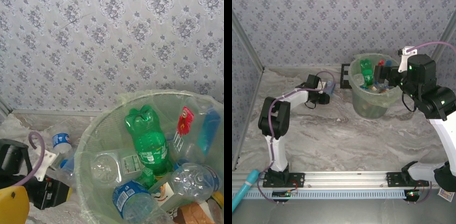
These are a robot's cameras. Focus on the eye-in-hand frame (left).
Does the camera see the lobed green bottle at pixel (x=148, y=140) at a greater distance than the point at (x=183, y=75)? No
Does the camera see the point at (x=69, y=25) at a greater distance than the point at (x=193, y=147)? Yes
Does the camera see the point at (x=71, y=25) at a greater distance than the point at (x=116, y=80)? No
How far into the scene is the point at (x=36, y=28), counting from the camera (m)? 0.615 metres
